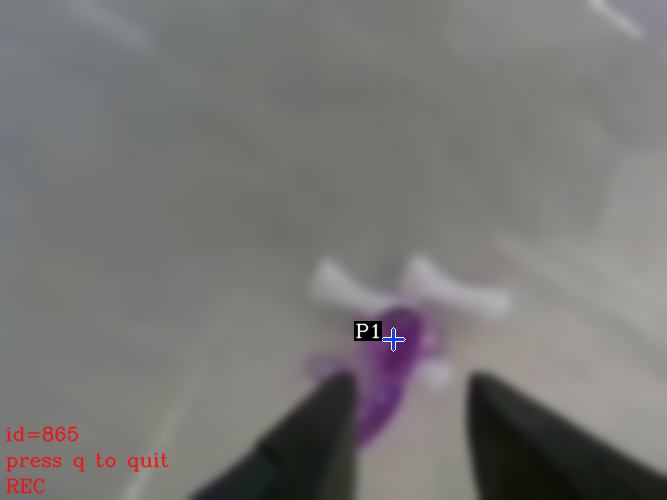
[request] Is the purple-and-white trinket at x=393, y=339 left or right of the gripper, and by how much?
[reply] left 0.006 meters
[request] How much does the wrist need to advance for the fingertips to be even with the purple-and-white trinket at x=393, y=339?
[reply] ~0.023 meters
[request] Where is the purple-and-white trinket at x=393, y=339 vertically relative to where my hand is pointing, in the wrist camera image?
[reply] up 0.004 meters
